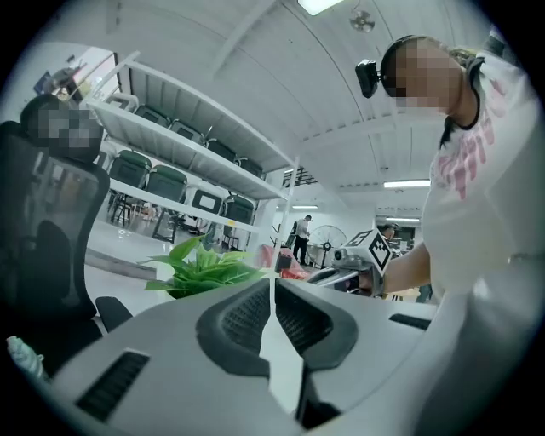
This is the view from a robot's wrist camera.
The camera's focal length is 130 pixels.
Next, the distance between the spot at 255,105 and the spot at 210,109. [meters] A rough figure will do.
approx. 1.2 metres
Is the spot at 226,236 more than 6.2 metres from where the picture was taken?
no
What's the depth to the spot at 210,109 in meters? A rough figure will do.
approx. 0.9 metres
